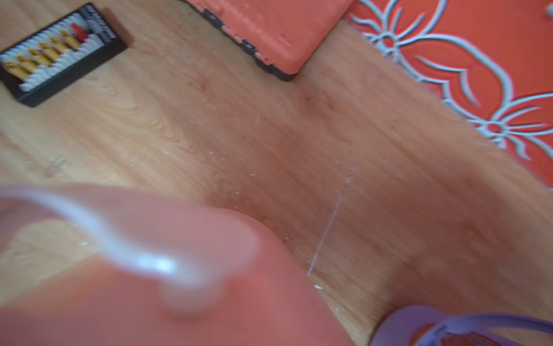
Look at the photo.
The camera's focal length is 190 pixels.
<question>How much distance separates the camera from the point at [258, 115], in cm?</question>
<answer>~28.8 centimeters.</answer>
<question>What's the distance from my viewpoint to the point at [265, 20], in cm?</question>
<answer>~25.7 centimeters.</answer>
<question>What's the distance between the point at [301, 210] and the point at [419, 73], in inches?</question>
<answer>~12.3 inches.</answer>
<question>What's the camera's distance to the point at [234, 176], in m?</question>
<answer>~0.269 meters.</answer>
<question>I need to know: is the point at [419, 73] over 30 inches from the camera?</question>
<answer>Nope.</answer>
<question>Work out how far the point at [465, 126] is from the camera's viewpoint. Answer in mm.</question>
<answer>~328 millimeters.</answer>
